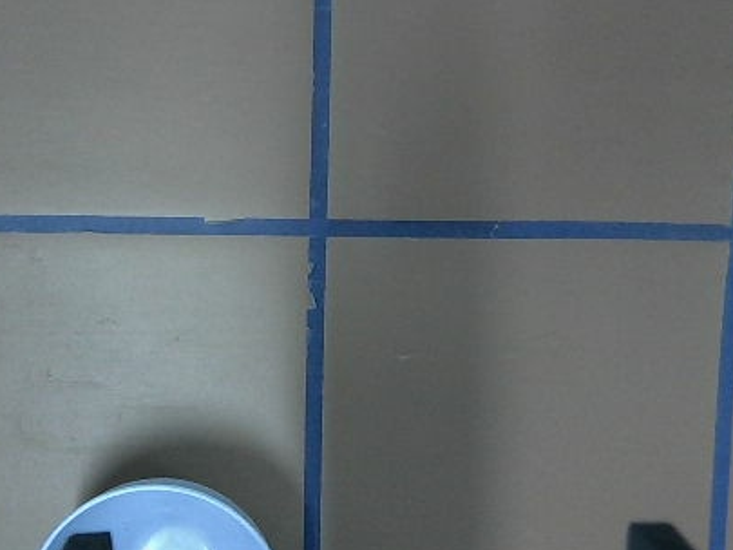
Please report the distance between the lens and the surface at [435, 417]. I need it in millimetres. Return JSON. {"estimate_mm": 495}
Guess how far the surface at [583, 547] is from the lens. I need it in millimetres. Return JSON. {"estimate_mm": 513}
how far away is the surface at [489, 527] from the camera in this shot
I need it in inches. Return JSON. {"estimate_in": 19.9}
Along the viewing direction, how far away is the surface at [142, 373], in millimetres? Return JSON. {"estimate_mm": 475}
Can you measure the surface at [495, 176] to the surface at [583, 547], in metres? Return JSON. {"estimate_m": 0.226}
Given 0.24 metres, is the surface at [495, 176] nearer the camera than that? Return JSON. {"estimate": false}
